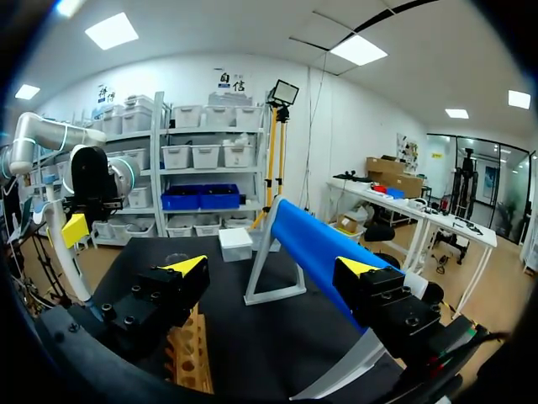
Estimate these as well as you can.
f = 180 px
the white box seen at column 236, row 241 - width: 10.0 centimeters
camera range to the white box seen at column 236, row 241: 57.3 centimeters
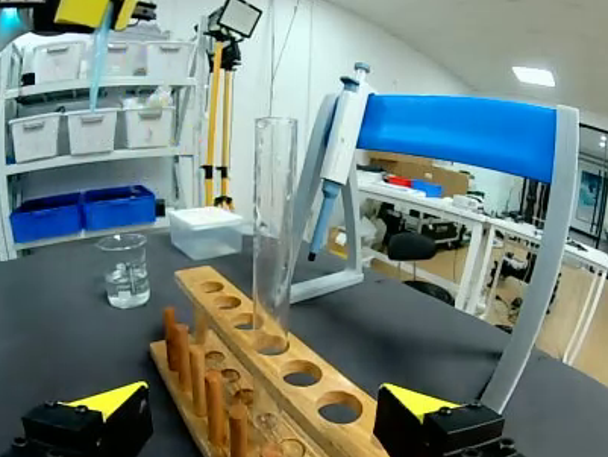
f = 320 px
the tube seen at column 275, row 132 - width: 1.9 centimeters
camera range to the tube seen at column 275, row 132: 13.2 centimeters
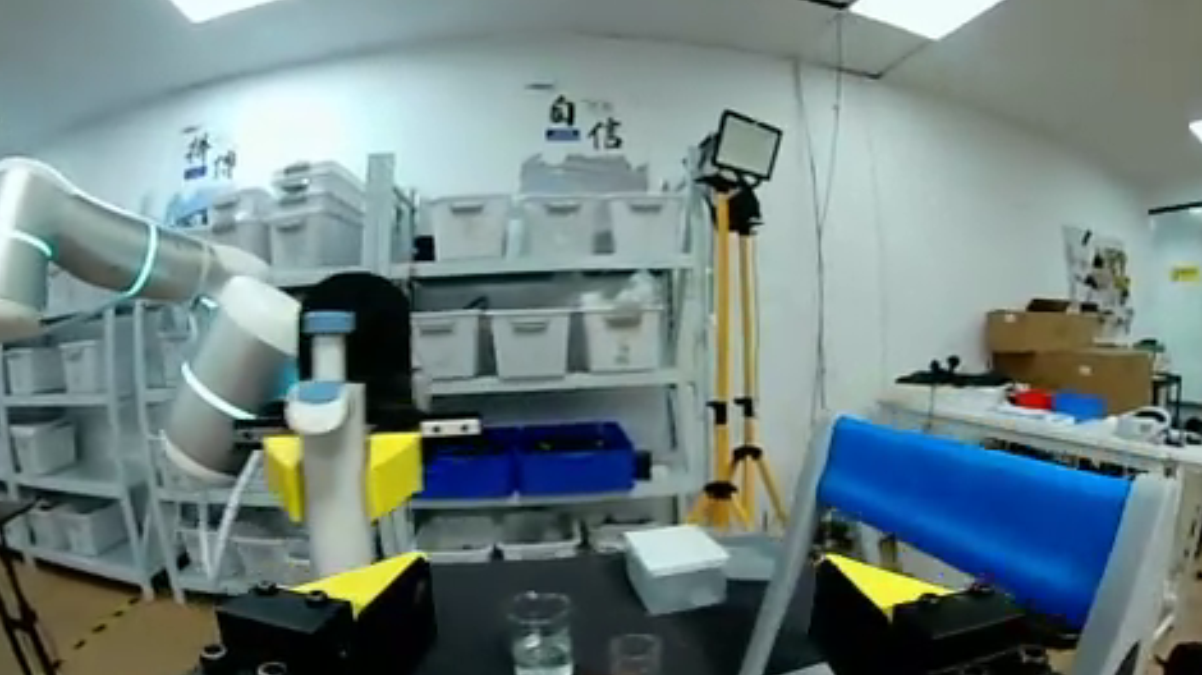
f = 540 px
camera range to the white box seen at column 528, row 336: 178.4 centimeters
